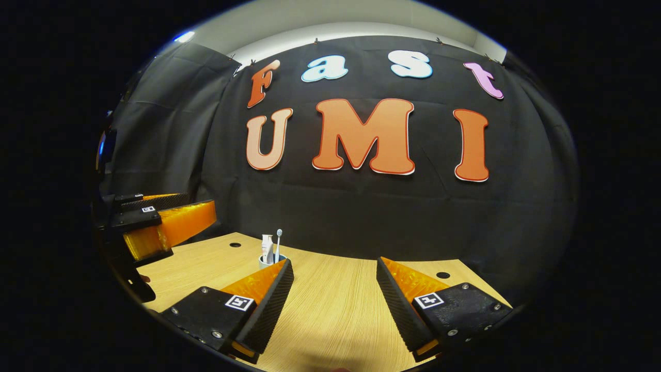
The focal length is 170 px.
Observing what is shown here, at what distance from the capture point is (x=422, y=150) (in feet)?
1.541

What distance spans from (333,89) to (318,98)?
0.081 meters

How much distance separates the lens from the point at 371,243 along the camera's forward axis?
544 mm

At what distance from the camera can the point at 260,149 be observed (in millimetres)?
728

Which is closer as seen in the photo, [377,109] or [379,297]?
[379,297]

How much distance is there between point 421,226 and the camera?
48.1 cm

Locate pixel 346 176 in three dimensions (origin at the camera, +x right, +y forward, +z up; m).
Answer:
(0.052, 0.565, 0.052)

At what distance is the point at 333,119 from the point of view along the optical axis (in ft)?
1.878

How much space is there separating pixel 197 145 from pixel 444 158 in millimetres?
1199

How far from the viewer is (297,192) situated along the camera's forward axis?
0.637 m

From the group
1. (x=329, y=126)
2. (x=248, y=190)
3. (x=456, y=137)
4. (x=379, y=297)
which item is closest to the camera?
(x=379, y=297)

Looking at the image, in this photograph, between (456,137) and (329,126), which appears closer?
(456,137)

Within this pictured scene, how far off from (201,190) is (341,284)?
2.800ft

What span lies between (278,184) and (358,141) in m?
0.380

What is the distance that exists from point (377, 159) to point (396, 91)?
33.4 cm

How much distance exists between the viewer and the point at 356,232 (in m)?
0.559

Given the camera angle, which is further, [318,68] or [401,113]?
[318,68]

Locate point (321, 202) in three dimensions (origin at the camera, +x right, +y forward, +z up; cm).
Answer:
(-3.8, 60.1, -5.2)

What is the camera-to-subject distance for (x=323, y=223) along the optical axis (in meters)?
0.602

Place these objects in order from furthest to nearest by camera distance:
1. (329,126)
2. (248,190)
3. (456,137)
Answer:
(248,190) > (329,126) > (456,137)

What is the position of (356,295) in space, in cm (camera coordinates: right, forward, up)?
(6.7, 35.7, -32.4)

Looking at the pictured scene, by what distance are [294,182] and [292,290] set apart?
17.59 inches

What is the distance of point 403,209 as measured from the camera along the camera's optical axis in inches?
19.61
